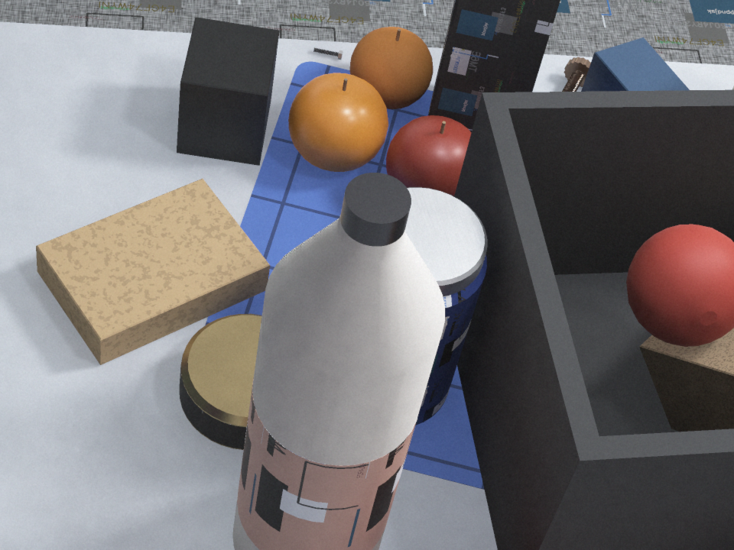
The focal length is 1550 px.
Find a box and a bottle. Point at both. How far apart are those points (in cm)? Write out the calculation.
Box: at (151, 270), depth: about 100.0 cm
Bottle: at (338, 379), depth: about 72.1 cm
Difference across the image: about 13.6 cm
Depth difference = 100.0 - 72.1 = 27.9 cm
Distance = sqrt(difference across the image^2 + depth difference^2) = sqrt(13.6^2 + 27.9^2) = 31.0 cm
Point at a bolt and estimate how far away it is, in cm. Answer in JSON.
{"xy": [329, 53], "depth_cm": 118.3}
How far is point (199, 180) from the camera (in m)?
1.052
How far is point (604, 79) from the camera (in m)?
1.131
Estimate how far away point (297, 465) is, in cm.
78.8
